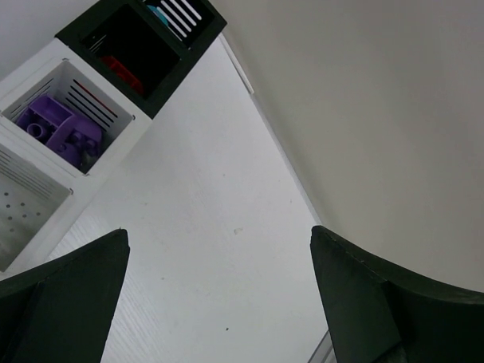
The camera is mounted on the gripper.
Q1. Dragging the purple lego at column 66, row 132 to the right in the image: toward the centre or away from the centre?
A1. toward the centre

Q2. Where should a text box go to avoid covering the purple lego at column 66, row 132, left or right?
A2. right

